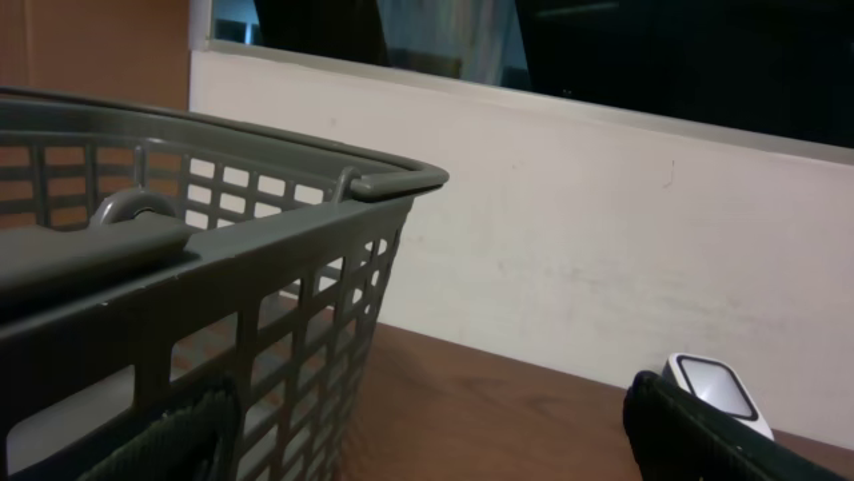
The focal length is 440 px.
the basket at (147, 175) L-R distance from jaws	left: 24 cm
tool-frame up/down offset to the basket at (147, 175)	down: 4 cm
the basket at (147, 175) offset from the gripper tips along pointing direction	28 cm
